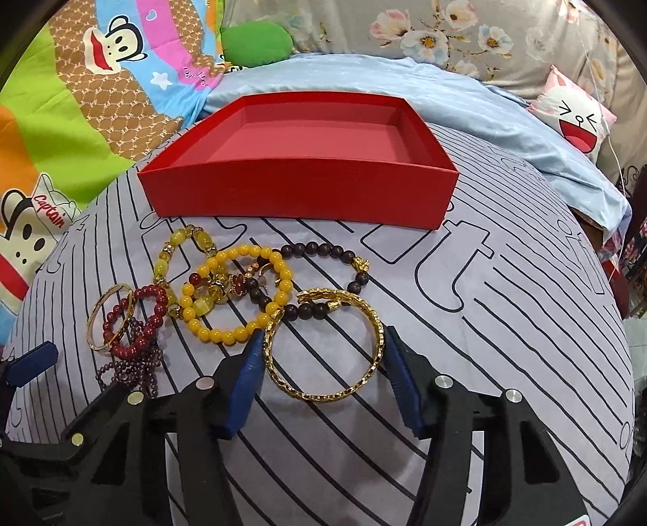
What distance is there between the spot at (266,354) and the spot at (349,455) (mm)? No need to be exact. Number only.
62

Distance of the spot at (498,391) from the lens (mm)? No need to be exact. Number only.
101

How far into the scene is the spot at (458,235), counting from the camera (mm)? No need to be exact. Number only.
173

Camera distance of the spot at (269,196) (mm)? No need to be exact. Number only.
165

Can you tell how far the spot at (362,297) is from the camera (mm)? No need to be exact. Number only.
142

